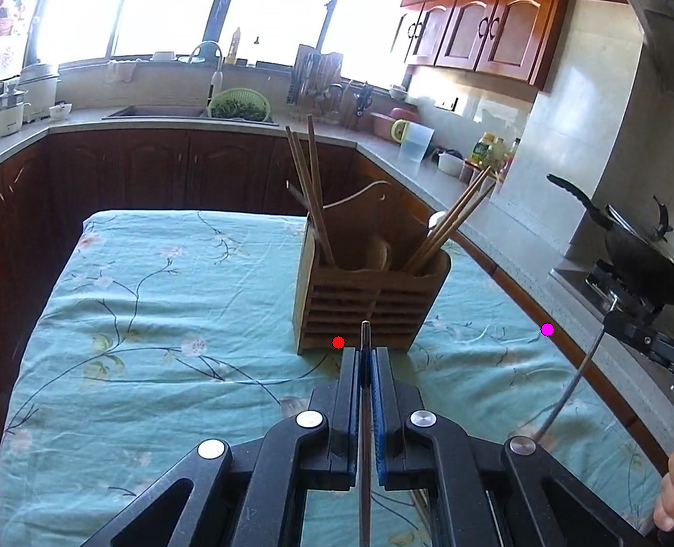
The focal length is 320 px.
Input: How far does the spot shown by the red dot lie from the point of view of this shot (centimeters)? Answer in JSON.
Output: {"result_cm": 35.8}
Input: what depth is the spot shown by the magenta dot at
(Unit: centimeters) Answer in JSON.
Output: {"result_cm": 49.6}
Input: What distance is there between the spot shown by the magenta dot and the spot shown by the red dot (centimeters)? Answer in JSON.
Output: {"result_cm": 41.3}
